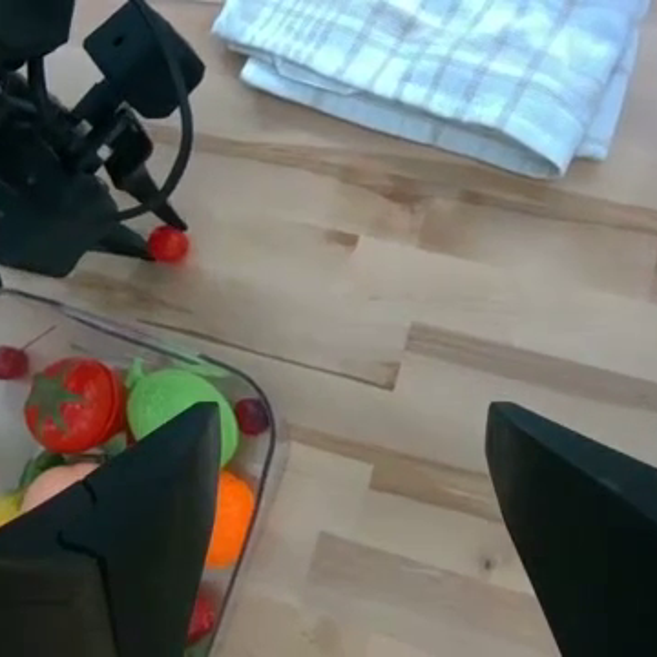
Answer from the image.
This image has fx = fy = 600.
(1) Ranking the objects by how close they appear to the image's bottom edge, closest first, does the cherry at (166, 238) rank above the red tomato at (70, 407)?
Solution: No.
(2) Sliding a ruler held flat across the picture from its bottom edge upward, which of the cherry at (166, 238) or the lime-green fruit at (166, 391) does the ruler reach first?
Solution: The lime-green fruit.
